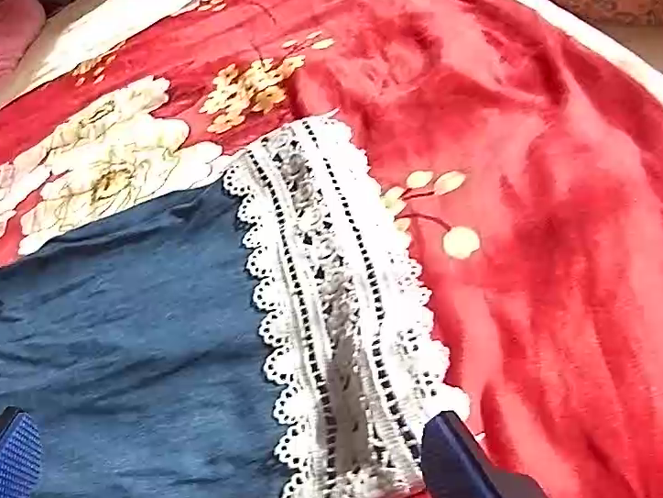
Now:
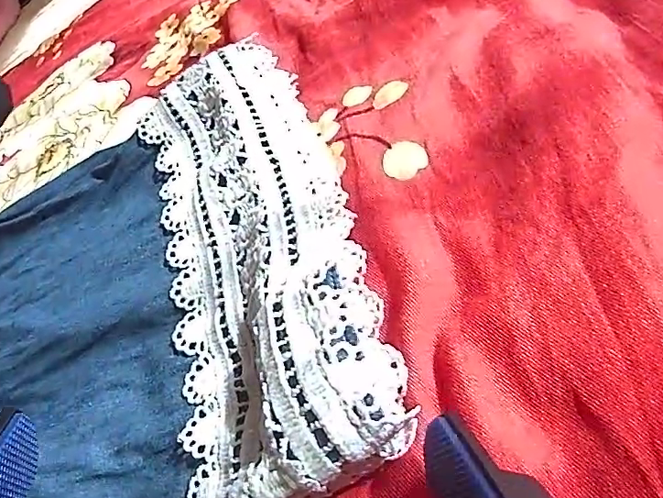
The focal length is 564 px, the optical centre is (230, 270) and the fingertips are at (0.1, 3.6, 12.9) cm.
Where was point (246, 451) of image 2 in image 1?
[341, 463]
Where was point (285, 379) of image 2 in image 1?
[387, 408]
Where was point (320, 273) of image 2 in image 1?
[413, 330]
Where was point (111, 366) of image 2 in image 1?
[201, 388]
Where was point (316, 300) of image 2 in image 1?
[410, 350]
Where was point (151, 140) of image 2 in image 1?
[235, 191]
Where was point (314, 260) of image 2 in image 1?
[402, 319]
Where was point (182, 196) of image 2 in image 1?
[267, 247]
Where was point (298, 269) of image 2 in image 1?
[388, 324]
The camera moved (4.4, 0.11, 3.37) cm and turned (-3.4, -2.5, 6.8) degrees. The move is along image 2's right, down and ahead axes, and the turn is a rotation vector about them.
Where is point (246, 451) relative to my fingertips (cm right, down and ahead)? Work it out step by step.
Same point in image 1: (341, 463)
Lens distortion: small
With the camera's turn undone = (341, 463) rotated by (3.4, 2.5, -6.8) degrees = (385, 412)
Disparity in x = 385 - 246 = 139 px
Pixels from centre = 385 - 230 = 155 px
Depth = (focal length * move right - pixels from centre * move ahead) / disparity = (564 * 4.4 - 155 * 3.37) / 139 = (2481.6 - 522.35) / 139 = 1959.25 / 139 = 14.1 cm
Right of the camera: about 0.4 cm
Down from the camera: about 4.7 cm
Offset = (right, down, depth) - fingertips = (0.4, 4.7, 14.1) - (0.1, 3.6, 12.9) = (0.3, 1.1, 1.2) cm
Between the fingers? maybe
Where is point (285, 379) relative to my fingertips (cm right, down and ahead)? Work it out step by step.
Same point in image 1: (387, 408)
Lens distortion: small
With the camera's turn undone = (387, 408) rotated by (3.4, 2.5, -6.8) degrees = (425, 354)
Disparity in x = 425 - 285 = 140 px
Pixels from centre = 425 - 230 = 195 px
Depth = (focal length * move right - pixels from centre * move ahead) / disparity = (564 * 4.4 - 195 * 3.37) / 140 = (2481.6 - 657.15) / 140 = 1824.45 / 140 = 13.0 cm
Right of the camera = (x - centre x) * depth / focal length = (285 - 230) * 13.0 / 564 = 1.3 cm
Down from the camera = (y - centre y) * depth / focal length = (379 - 270) * 13.0 / 564 = 2.5 cm
Offset = (right, down, depth) - fingertips = (1.3, 2.5, 13.0) - (0.1, 3.6, 12.9) = (1.2, -1.1, 0.1) cm
Between the fingers? maybe
